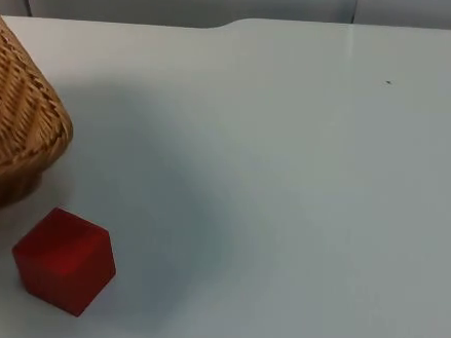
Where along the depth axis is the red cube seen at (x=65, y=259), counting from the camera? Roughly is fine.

Approx. 44 cm

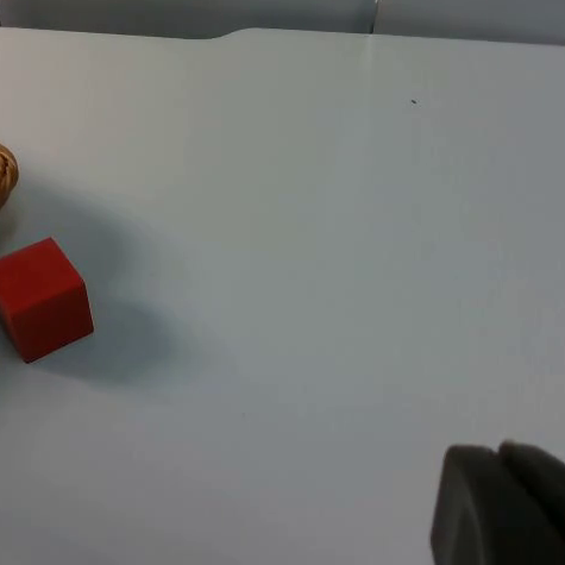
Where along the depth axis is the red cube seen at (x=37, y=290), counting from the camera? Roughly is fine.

Approx. 44 cm

